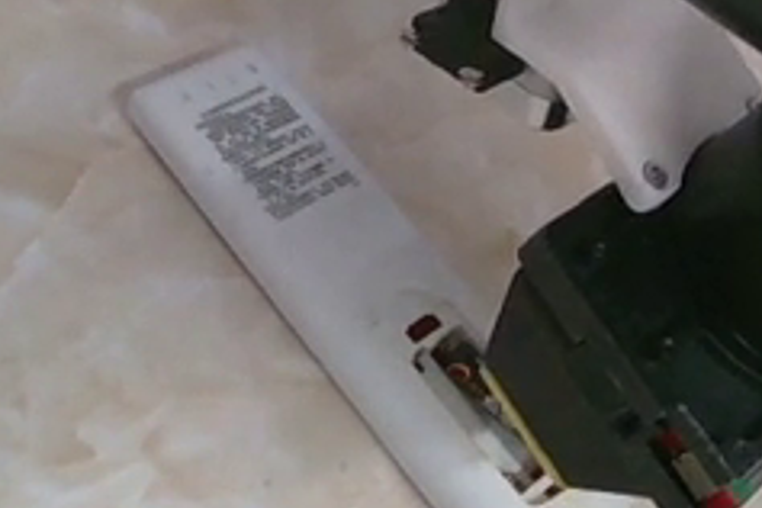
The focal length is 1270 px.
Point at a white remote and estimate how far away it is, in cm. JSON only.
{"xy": [307, 220], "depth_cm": 36.6}
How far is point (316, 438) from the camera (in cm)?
34.5
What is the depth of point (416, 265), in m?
0.368
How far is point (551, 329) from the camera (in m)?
0.271
